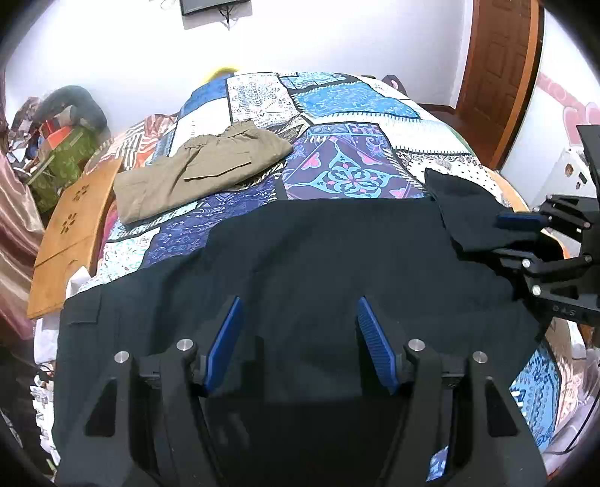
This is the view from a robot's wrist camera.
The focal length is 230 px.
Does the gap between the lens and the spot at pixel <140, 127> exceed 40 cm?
yes
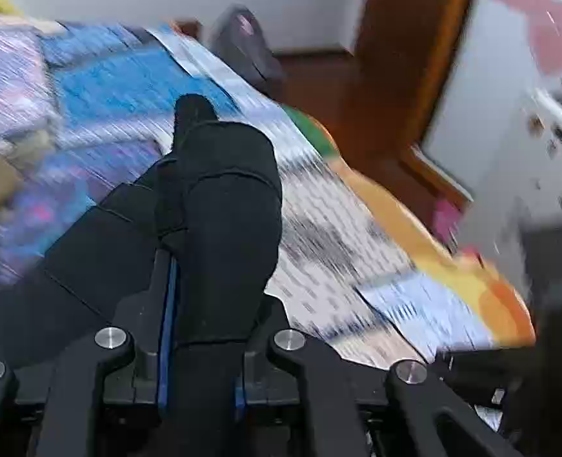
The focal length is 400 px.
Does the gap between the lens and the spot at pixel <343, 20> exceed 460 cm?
no
